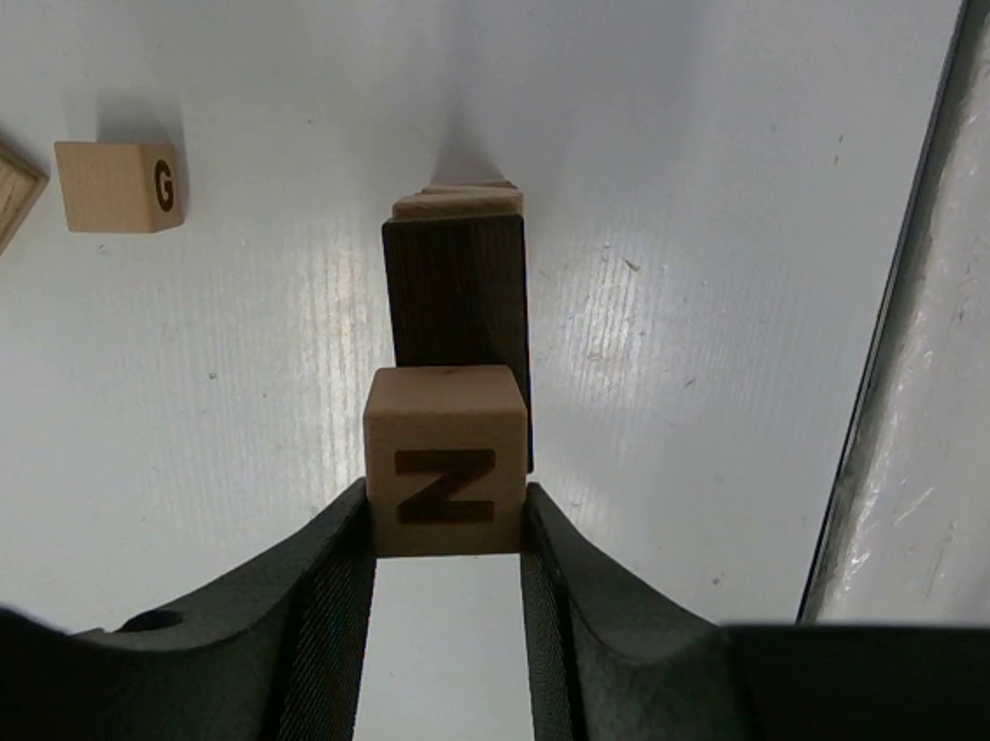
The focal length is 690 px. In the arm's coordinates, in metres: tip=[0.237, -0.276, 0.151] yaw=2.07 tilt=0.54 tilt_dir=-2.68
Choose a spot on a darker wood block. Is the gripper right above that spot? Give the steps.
Darker wood block: pixel (452, 270)
Spot straight below the gripper: (448, 492)
Offset right in the picture ≈ 0.000 m
Offset up in the picture ≈ 0.047 m
Picture right, in the arm's axes = (cos(yaw), sin(yaw)) = (cos(2.07), sin(2.07)) = (-0.479, 0.878)
Picture up, in the arm's axes = (-sin(yaw), cos(yaw)) = (-0.878, -0.479)
Move = offset right × picture right + offset up × picture up = 0.000 × (-0.479, 0.878) + 0.047 × (-0.878, -0.479) = (-0.041, -0.023) m
Target = tip + move = (0.237, -0.276) + (-0.041, -0.023) = (0.196, -0.299) m
Length of the move = √((-0.041)² + (-0.023)²) = 0.047 m
Lined up (within 0.02 m)? 0.047 ≥ 0.02, so no
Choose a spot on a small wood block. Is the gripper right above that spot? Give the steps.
Small wood block: pixel (445, 428)
Spot straight below the gripper: (448, 492)
Offset right in the picture ≈ -0.001 m
Offset up in the picture ≈ 0.022 m
Picture right, in the arm's axes = (cos(yaw), sin(yaw)) = (cos(2.07), sin(2.07)) = (-0.479, 0.878)
Picture up, in the arm's axes = (-sin(yaw), cos(yaw)) = (-0.878, -0.479)
Move = offset right × picture right + offset up × picture up = -0.001 × (-0.479, 0.878) + 0.022 × (-0.878, -0.479) = (-0.019, -0.011) m
Target = tip + move = (0.237, -0.276) + (-0.019, -0.011) = (0.218, -0.287) m
Length of the move = √((-0.019)² + (-0.011)²) = 0.022 m
Lined up (within 0.02 m)? 0.022 ≥ 0.02, so no
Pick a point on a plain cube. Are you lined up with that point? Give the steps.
Plain cube: pixel (121, 188)
Spot straight below the gripper: (448, 492)
Offset right in the picture ≈ -0.116 m
Offset up in the picture ≈ 0.060 m
Picture right, in the arm's axes = (cos(yaw), sin(yaw)) = (cos(2.07), sin(2.07)) = (-0.479, 0.878)
Picture up, in the arm's axes = (-sin(yaw), cos(yaw)) = (-0.878, -0.479)
Move = offset right × picture right + offset up × picture up = -0.116 × (-0.479, 0.878) + 0.060 × (-0.878, -0.479) = (0.003, -0.131) m
Target = tip + move = (0.237, -0.276) + (0.003, -0.131) = (0.240, -0.407) m
Length of the move = √(0.003² + (-0.131)²) = 0.131 m
Lined up (within 0.02 m)? 0.131 ≥ 0.02, so no
